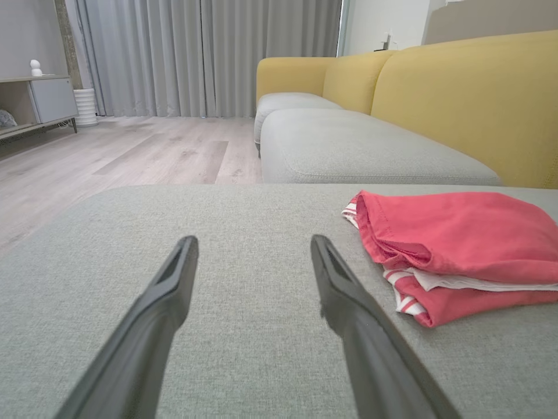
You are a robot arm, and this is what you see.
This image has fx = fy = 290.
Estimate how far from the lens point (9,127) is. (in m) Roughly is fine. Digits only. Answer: 1.91
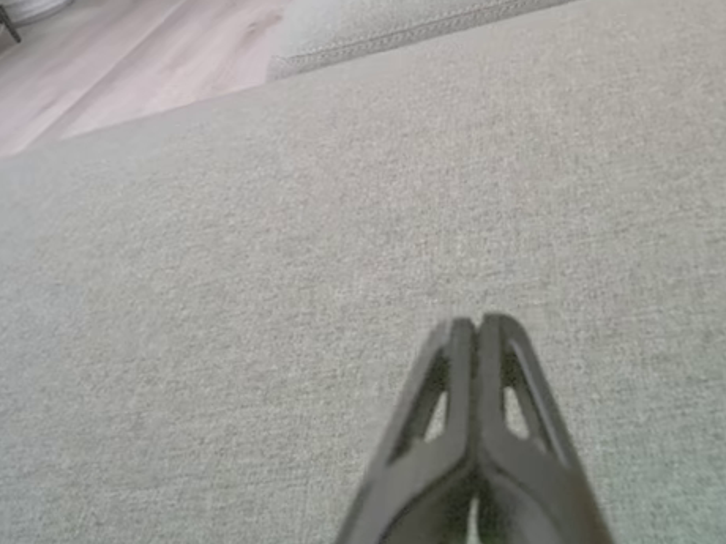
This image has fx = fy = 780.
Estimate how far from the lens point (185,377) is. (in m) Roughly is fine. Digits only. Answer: 0.24
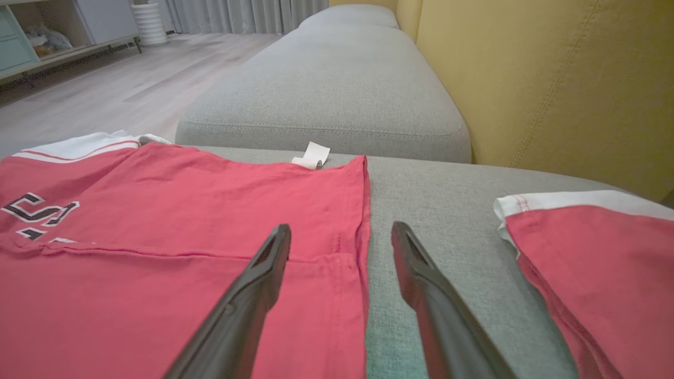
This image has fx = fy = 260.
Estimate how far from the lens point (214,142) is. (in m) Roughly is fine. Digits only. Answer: 0.45
